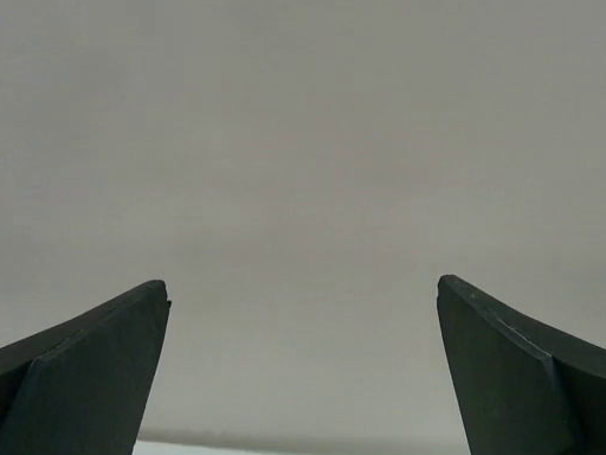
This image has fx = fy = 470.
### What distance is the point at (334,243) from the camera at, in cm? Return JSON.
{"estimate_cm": 43.0}

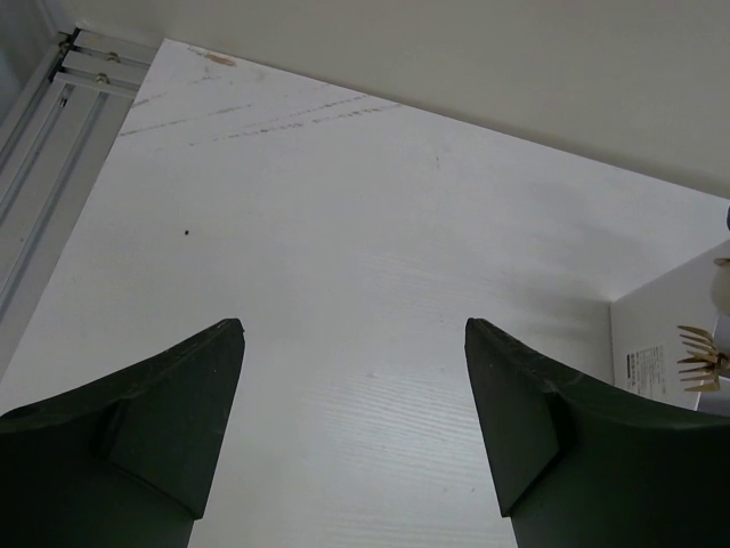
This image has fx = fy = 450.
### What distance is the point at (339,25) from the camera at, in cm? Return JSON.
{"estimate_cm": 40.9}

